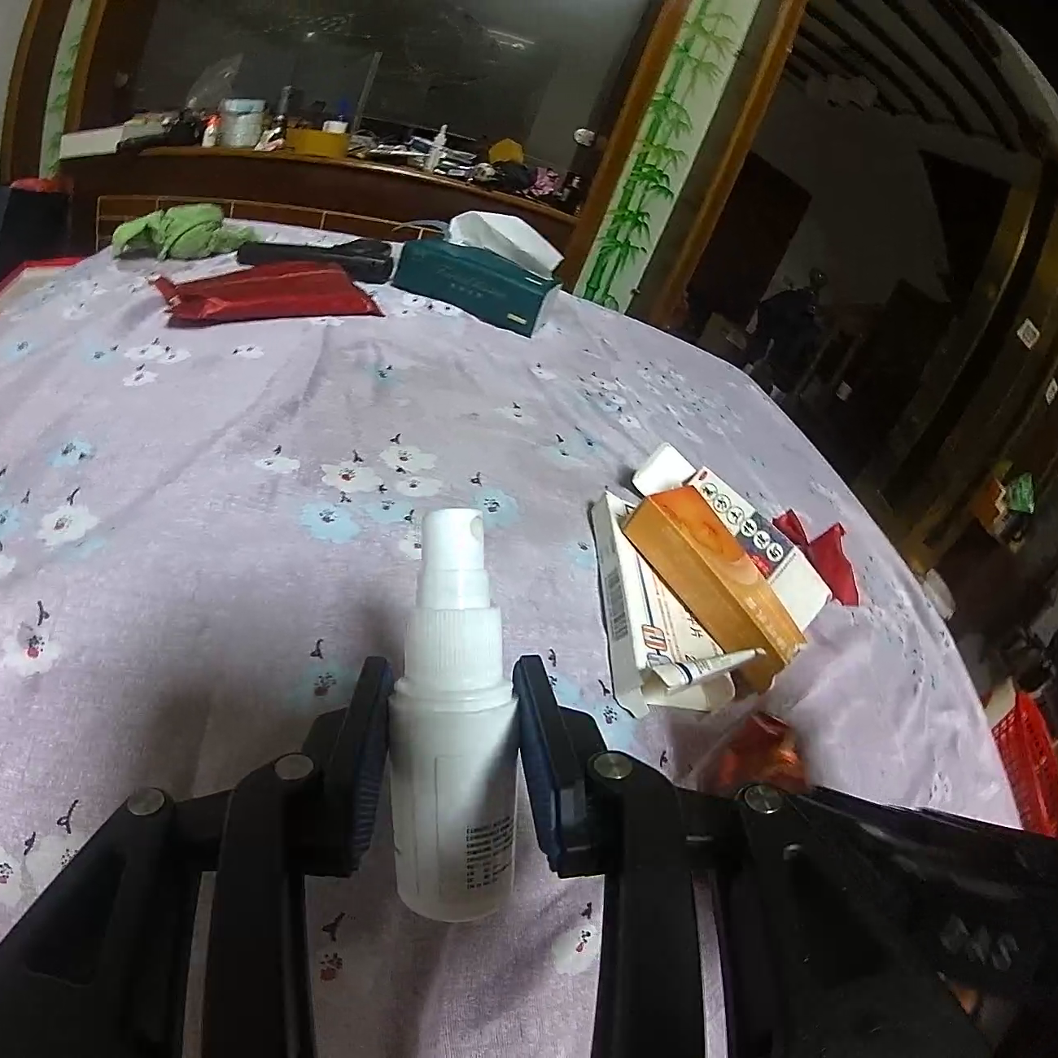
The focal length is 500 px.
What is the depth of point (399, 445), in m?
0.25
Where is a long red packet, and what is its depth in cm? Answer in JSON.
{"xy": [288, 288], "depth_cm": 33.4}
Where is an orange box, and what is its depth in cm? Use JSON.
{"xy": [677, 534], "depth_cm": 20.2}
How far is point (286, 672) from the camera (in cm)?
15.0
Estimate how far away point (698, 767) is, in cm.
16.3
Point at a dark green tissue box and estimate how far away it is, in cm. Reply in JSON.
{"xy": [478, 281], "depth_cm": 41.0}
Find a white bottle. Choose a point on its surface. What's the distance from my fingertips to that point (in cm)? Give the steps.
Where the fingertips would meet: pixel (453, 673), depth ≈ 13.1 cm
White bottle: pixel (451, 703), depth ≈ 9.8 cm
Forward = object depth − fingertip depth = 9.8 − 13.1 = -3.3 cm
Right of the fingertips ≈ 0.0 cm
Down from the fingertips ≈ -0.2 cm
Total distance = √(forward² + right² + down²) = √((-3.3)² + 0.0² + (-0.2)²) = 3.3 cm
